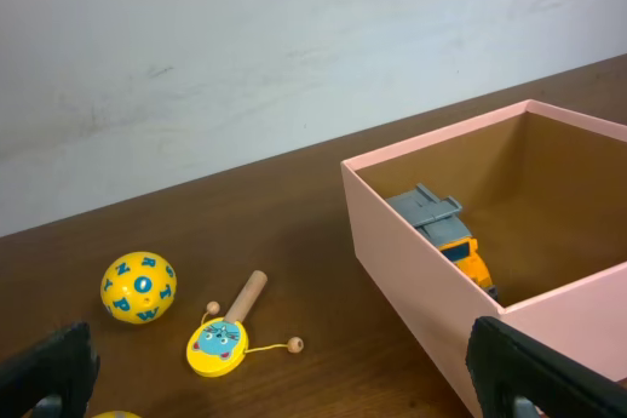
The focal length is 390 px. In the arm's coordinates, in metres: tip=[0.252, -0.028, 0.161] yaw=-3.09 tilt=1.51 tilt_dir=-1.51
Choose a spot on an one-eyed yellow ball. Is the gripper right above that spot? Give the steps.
One-eyed yellow ball: at (141, 278)
Spot straight below the gripper: below the image
Offset right in the image ≈ -0.149 m
Offset up in the image ≈ 0.190 m
Image right, in the arm's axes = (cos(yaw), sin(yaw)) = (cos(-3.09), sin(-3.09)) = (-0.999, -0.052)
Image up, in the arm's axes = (-sin(yaw), cos(yaw)) = (0.052, -0.999)
Move = offset right · image right + offset up · image up = -0.149 · (-0.999, -0.052) + 0.190 · (0.052, -0.999) = (0.159, -0.182) m
New position = tip + move = (0.252, -0.028) + (0.159, -0.182) = (0.411, -0.210) m
Distance to move = √(0.159² + (-0.182)²) = 0.242 m
Lined up (within 0.02 m)? 0.242 ≥ 0.02, so no
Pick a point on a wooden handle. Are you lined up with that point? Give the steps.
Wooden handle: at (248, 296)
Spot straight below the gripper: below the image
Offset right in the image ≈ -0.067 m
Offset up in the image ≈ 0.195 m
Image right, in the arm's axes = (cos(yaw), sin(yaw)) = (cos(-3.09), sin(-3.09)) = (-0.999, -0.052)
Image up, in the arm's axes = (-sin(yaw), cos(yaw)) = (0.052, -0.999)
Move = offset right · image right + offset up · image up = -0.067 · (-0.999, -0.052) + 0.195 · (0.052, -0.999) = (0.077, -0.191) m
New position = tip + move = (0.252, -0.028) + (0.077, -0.191) = (0.329, -0.219) m
Distance to move = √(0.077² + (-0.191)²) = 0.206 m
Lined up (within 0.02 m)? 0.206 ≥ 0.02, so no
